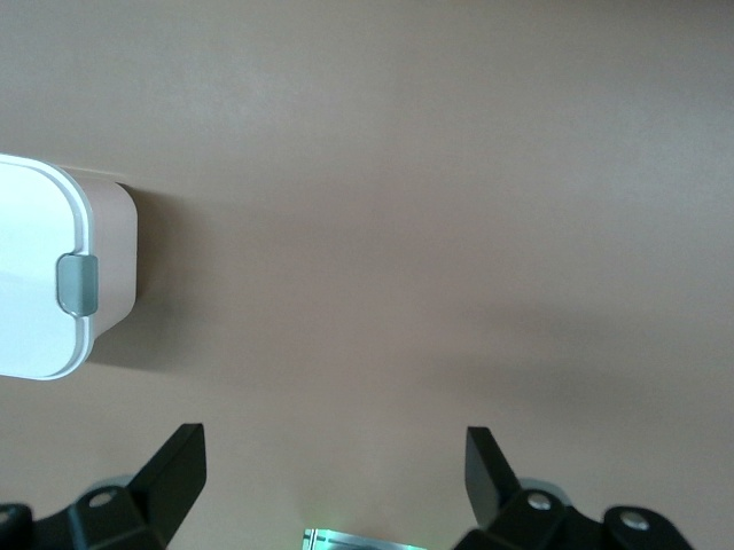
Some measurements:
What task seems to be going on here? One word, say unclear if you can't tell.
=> Unclear
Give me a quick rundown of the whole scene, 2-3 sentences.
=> Two black gripper fingers come in from the bottom of the frame over a plain beige-grey surface. A white container with a rounded lid and a grey-blue latch is cut off at the left edge. Part of a shiny, teal-tinted object shows at the bottom between the fingers.
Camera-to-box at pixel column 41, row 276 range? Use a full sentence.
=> The camera is separated from the box at pixel column 41, row 276 by 45.0 cm.
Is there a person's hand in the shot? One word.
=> No
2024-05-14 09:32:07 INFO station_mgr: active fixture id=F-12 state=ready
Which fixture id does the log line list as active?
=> The active fixture id is F-12.
